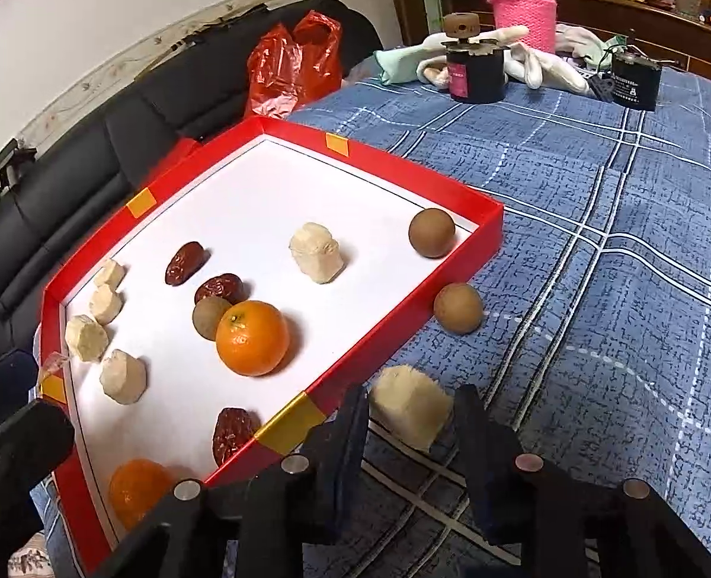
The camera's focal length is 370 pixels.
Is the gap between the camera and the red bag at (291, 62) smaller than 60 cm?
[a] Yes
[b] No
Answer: [b] No
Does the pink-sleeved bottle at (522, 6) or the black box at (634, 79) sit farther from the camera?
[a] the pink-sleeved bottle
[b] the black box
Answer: [a] the pink-sleeved bottle
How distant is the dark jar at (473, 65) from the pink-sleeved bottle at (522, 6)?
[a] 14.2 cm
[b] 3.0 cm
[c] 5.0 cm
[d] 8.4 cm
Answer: [a] 14.2 cm
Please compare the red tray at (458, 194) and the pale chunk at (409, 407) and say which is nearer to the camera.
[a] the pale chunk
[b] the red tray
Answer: [a] the pale chunk
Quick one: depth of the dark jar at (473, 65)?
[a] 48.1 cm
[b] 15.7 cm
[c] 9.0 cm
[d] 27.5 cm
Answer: [d] 27.5 cm
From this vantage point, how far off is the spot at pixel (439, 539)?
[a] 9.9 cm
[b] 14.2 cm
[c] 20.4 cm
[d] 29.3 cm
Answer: [a] 9.9 cm
